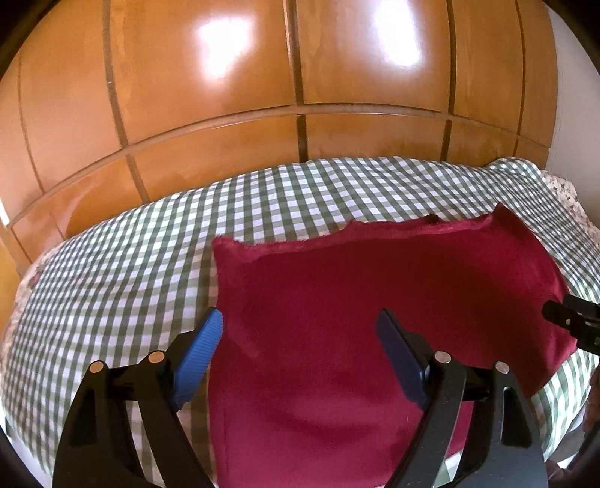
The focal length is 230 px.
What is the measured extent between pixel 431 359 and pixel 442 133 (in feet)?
2.020

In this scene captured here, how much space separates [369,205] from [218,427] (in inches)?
13.06

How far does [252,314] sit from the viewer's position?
19.4cm

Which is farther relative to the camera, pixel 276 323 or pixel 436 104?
pixel 436 104

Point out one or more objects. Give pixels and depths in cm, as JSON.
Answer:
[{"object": "dark red cloth", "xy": [375, 300], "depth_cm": 20.2}, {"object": "wooden panelled wardrobe", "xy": [263, 75], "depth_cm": 33.3}, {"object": "checked bedspread", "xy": [113, 263], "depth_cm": 29.4}]

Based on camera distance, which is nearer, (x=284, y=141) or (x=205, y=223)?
(x=205, y=223)

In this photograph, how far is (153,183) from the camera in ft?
1.414

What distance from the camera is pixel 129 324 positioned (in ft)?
0.694

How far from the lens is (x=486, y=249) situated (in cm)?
23.1

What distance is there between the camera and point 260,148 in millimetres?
440

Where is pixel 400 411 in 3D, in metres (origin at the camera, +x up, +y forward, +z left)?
(-0.118, 0.125, -0.072)

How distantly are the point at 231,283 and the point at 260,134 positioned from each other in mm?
337

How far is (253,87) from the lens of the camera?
349mm

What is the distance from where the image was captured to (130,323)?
212 millimetres

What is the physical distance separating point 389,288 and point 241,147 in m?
0.391

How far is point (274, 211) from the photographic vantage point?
0.348 metres

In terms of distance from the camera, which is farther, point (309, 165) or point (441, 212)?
point (309, 165)

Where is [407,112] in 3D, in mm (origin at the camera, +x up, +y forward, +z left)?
(314, 422, -245)
